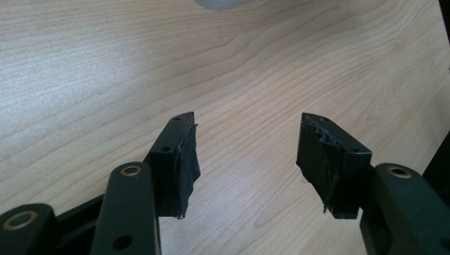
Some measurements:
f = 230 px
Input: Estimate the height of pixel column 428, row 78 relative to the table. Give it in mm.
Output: 0
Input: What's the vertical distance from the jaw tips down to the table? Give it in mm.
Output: 46
